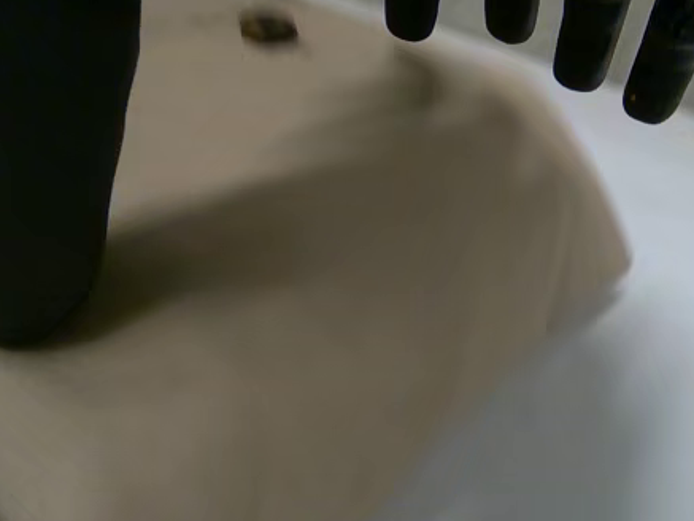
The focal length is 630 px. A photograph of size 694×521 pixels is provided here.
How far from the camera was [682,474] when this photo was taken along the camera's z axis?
165 mm

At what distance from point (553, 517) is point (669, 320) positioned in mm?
114

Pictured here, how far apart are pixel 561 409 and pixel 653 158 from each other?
0.273 meters

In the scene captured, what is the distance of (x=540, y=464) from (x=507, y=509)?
0.019 metres

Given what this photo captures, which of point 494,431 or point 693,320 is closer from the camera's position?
point 494,431

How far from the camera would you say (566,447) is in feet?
0.553

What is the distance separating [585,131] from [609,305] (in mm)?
222

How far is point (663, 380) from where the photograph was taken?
0.198 metres

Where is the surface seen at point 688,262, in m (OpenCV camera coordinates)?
(0.153, 0.001, 0.270)

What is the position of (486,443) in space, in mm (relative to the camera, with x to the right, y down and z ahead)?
(37, 49, 165)

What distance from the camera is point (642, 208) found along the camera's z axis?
314 millimetres

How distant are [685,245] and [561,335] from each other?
119 mm

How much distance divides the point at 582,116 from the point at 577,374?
0.307 metres

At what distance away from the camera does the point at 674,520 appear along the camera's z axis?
5.98 inches

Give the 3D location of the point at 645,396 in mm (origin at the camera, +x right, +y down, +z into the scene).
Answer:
(94, 43, 191)

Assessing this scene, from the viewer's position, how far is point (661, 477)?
16.3 cm

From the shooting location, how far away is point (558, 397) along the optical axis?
185mm

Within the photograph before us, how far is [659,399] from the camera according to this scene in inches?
7.48

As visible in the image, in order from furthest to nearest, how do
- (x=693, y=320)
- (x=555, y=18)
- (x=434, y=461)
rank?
1. (x=555, y=18)
2. (x=693, y=320)
3. (x=434, y=461)

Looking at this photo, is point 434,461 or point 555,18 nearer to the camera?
point 434,461

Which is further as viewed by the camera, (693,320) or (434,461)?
(693,320)

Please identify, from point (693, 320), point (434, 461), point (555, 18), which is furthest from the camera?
point (555, 18)

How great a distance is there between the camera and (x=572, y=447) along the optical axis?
0.169 metres
